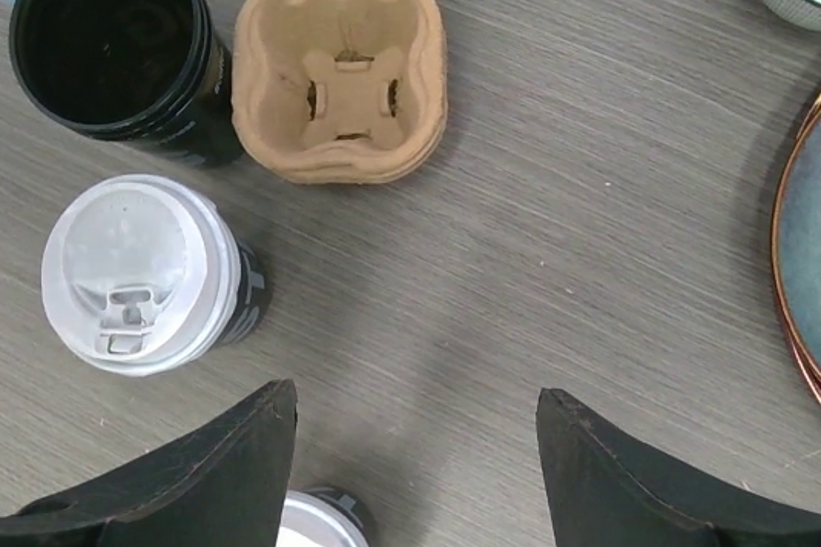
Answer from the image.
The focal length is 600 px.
width of the white lid located at (131, 271): 3 inches.
the white lid located at (131, 271) or the black cup located at (120, 56) in front: The white lid.
